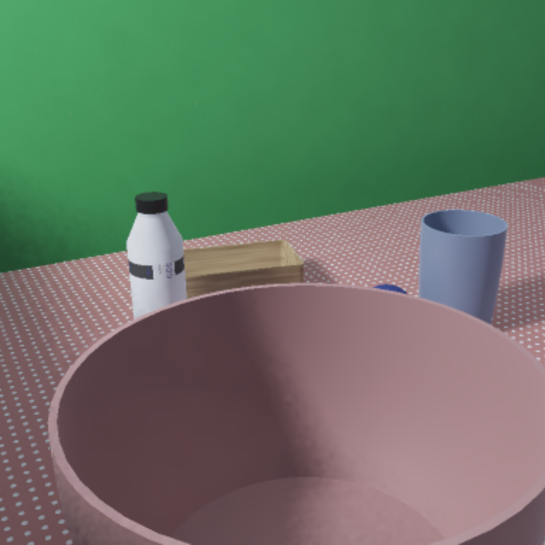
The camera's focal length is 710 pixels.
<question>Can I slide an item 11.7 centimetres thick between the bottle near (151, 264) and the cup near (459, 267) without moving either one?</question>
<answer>Yes.</answer>
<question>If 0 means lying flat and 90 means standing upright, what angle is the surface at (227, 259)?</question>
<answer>90 degrees.</answer>
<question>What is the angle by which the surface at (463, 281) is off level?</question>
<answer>88 degrees.</answer>
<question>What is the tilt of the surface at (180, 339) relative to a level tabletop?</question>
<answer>88 degrees.</answer>
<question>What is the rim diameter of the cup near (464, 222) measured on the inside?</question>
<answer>8.0 centimetres.</answer>
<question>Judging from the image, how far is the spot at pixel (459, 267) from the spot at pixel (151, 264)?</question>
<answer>29.2 centimetres.</answer>
